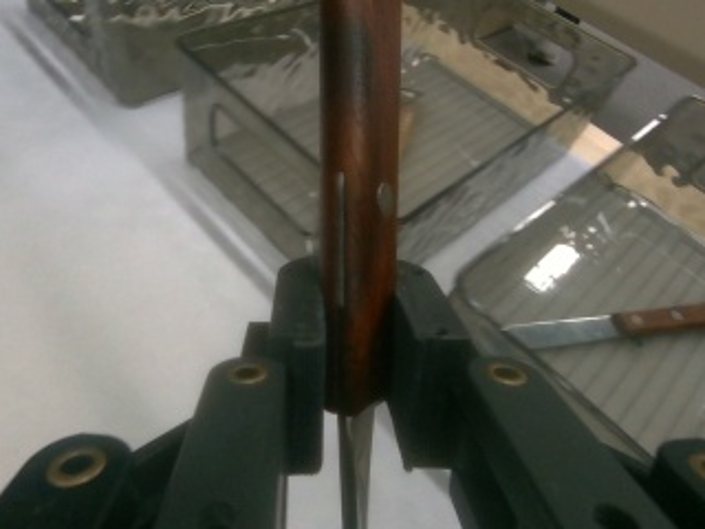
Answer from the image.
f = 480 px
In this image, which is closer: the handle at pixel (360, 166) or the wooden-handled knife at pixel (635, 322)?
the handle
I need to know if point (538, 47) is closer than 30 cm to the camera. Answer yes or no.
no
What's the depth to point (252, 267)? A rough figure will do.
roughly 25 cm
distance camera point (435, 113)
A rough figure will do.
roughly 38 cm
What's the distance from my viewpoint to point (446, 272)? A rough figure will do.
roughly 29 cm
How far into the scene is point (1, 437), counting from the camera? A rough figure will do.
roughly 18 cm
